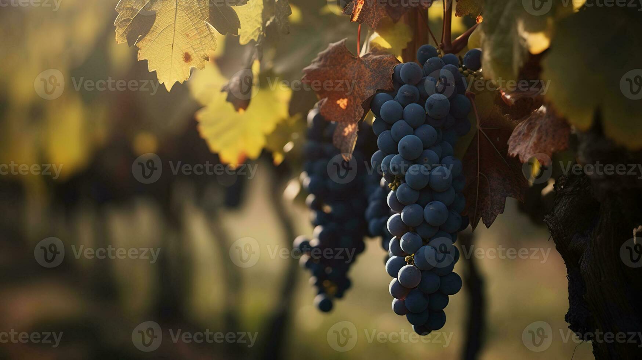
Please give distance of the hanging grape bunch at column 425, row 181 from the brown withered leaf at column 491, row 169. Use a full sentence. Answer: The actual distance between the hanging grape bunch at column 425, row 181 and the brown withered leaf at column 491, row 169 is close to 66mm.
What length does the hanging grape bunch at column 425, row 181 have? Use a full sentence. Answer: The estimated length of the hanging grape bunch at column 425, row 181 is 181mm.
